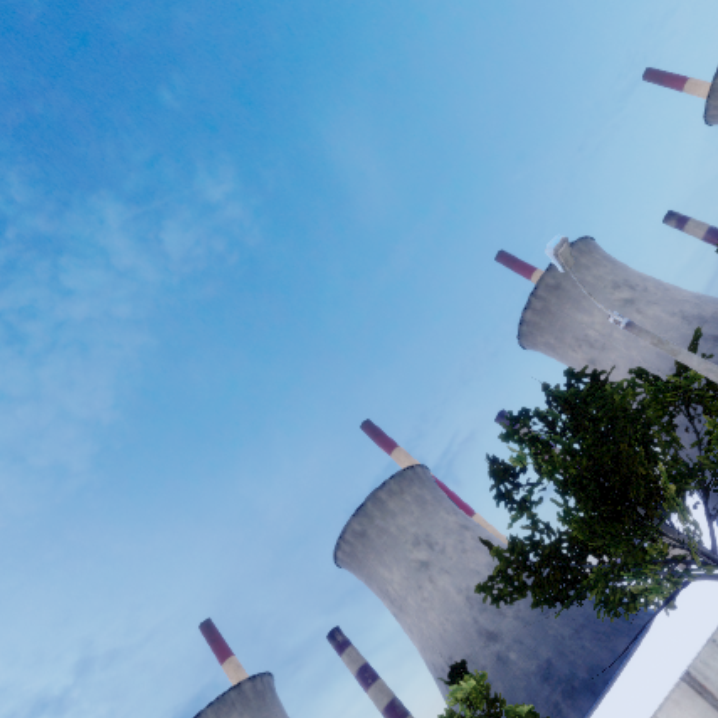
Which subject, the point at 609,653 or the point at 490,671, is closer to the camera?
the point at 609,653

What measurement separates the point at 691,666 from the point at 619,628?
7598 cm

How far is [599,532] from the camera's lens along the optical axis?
12.7 meters

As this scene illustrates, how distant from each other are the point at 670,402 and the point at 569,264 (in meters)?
6.68

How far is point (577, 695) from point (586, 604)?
1362 cm

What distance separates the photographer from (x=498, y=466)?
1819 centimetres

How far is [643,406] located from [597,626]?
7149 centimetres

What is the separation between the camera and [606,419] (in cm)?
1487

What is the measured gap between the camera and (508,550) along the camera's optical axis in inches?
645

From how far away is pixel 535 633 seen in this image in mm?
75240

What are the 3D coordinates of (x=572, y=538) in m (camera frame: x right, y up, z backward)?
(6.76, -5.56, -16.38)

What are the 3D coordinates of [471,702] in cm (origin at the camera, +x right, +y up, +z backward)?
(370, -1075, -1700)

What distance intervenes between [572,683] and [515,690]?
7.79m

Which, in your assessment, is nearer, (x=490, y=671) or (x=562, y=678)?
(x=562, y=678)

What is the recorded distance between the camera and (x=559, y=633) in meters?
74.1

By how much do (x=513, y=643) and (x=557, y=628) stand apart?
21.3 feet

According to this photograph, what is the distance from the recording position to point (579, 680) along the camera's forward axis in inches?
2696

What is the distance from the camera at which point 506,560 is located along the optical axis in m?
16.3

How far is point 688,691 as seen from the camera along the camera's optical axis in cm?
1047

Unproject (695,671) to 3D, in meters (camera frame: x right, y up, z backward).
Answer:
(6.86, -6.29, -10.53)
